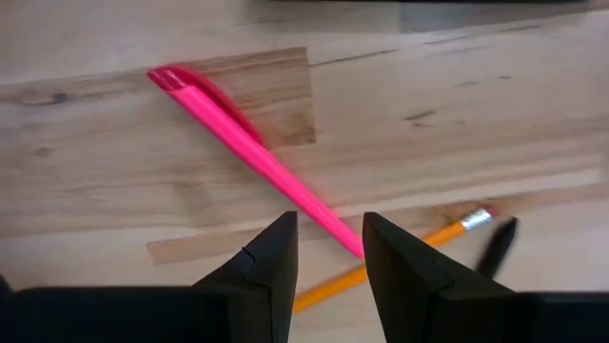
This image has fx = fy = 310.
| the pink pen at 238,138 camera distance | 13.6 centimetres |
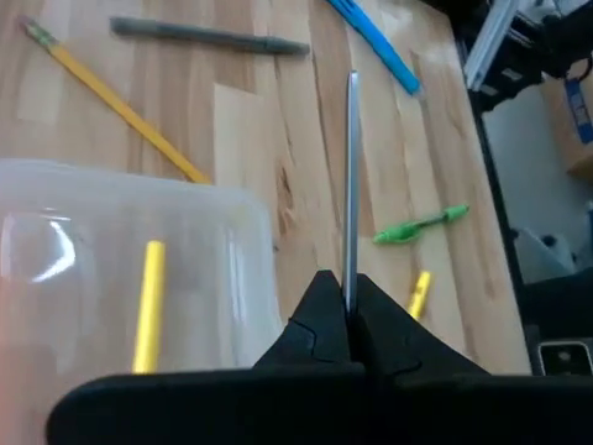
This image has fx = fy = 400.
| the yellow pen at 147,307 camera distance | 20.4 centimetres |
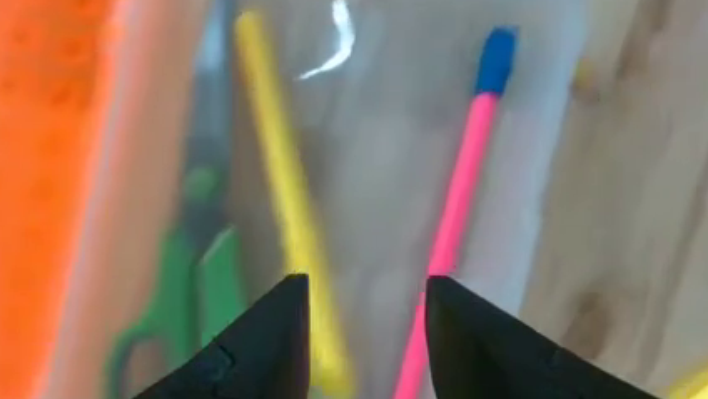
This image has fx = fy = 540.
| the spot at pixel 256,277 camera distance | 19.0 centimetres |
